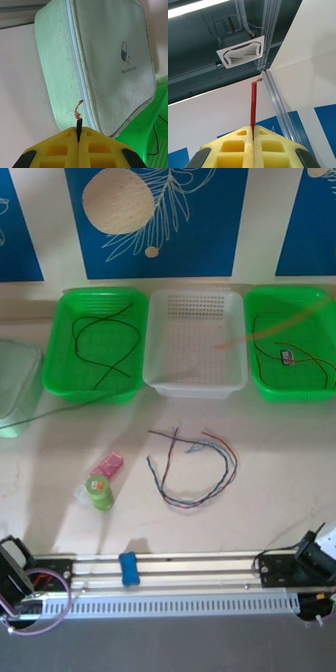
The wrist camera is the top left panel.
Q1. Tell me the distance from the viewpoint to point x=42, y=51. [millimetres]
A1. 198 millimetres

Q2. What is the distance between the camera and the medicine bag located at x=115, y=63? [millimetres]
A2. 219 millimetres

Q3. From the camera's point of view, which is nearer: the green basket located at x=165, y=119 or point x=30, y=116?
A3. Point x=30, y=116

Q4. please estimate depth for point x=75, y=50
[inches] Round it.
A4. 6 inches

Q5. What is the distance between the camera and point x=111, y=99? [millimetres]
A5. 196 millimetres

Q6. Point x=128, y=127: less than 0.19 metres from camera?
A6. No

